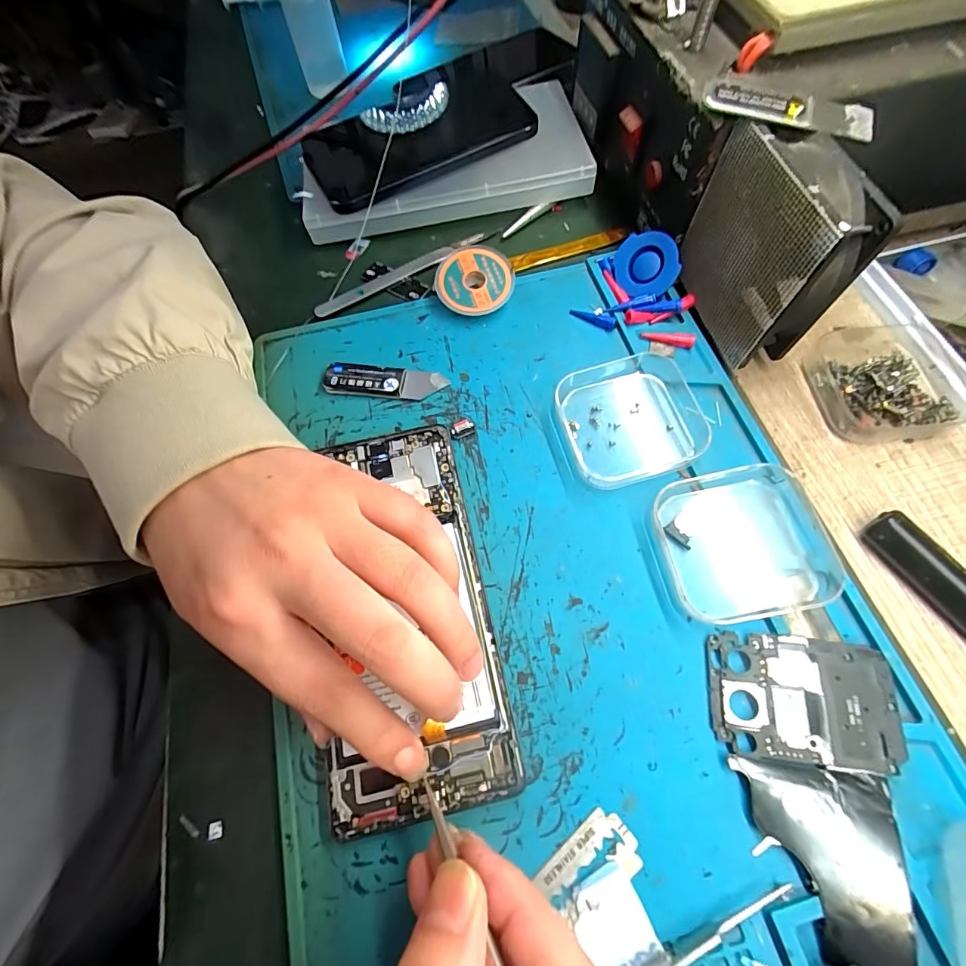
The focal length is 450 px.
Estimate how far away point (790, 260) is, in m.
0.204
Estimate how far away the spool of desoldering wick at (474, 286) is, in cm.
26.3
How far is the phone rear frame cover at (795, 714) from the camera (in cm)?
17.7
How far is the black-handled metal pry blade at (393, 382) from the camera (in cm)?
24.9
